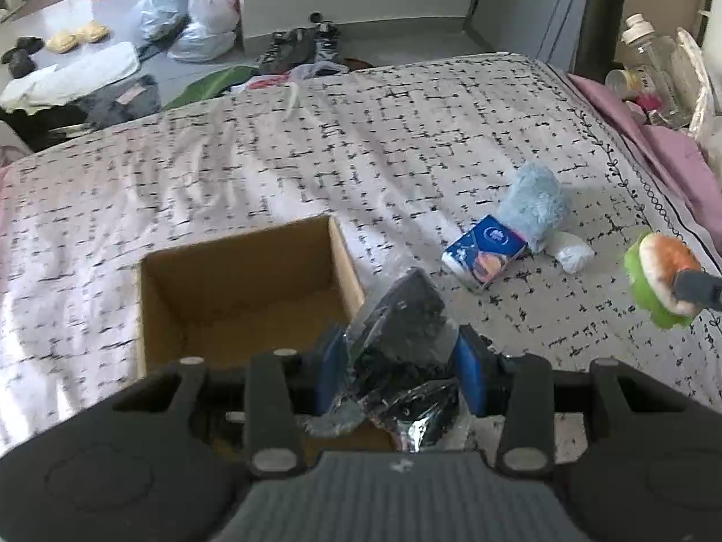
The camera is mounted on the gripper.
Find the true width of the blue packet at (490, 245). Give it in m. About 0.053 metres.
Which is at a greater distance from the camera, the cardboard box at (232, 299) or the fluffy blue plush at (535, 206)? The fluffy blue plush.
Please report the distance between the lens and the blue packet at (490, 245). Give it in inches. About 16.9 inches.
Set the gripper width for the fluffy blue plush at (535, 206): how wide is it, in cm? About 6.6 centimetres.
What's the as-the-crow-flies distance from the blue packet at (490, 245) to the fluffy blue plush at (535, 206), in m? About 0.060 metres.
